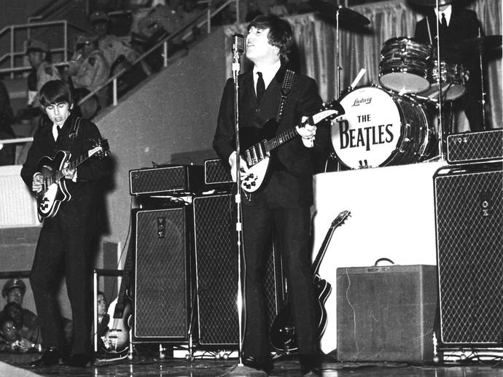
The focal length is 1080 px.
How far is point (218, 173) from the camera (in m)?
6.93
